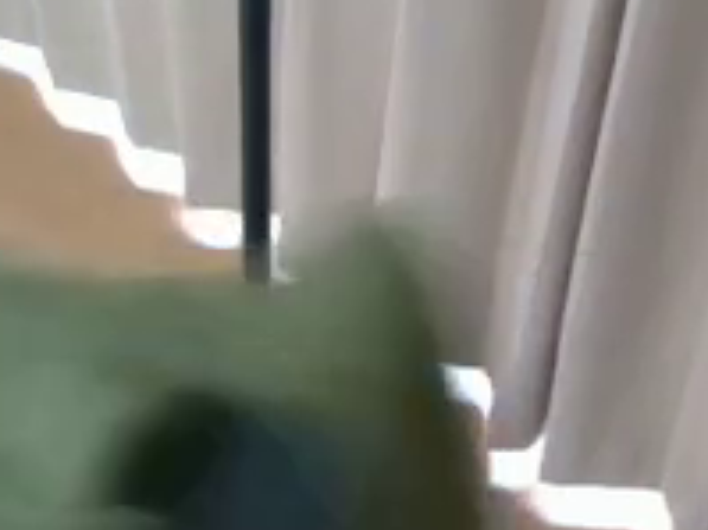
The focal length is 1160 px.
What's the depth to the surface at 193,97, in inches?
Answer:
Somewhere near 53.6 inches.
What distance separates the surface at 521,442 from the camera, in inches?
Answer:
Maybe 49.1 inches.
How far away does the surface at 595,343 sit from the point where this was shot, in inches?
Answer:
Depth: 42.6 inches.
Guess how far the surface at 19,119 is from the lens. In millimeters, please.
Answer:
Somewhere near 1654 millimeters.
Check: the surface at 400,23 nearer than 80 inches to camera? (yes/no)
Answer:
Yes
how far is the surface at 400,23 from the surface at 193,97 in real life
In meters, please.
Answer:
Looks like 0.376 meters.
